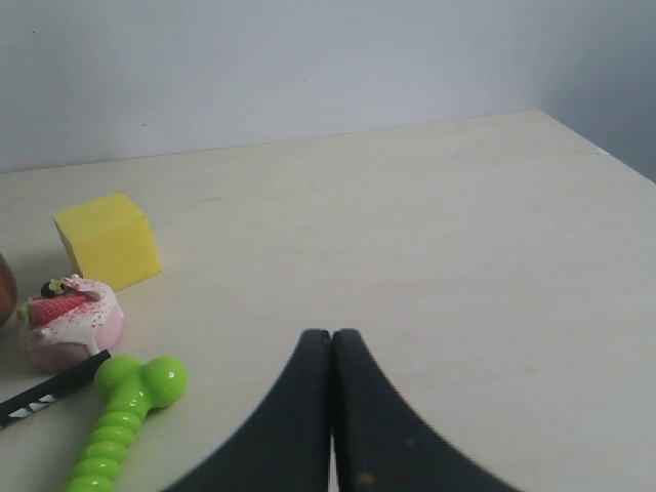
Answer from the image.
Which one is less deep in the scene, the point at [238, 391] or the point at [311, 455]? point at [311, 455]
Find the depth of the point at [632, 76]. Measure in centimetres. 69
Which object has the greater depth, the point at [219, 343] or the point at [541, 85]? point at [541, 85]
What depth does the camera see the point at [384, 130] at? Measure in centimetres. 68
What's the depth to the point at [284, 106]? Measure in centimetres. 65
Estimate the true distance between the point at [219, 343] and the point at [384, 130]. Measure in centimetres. 42
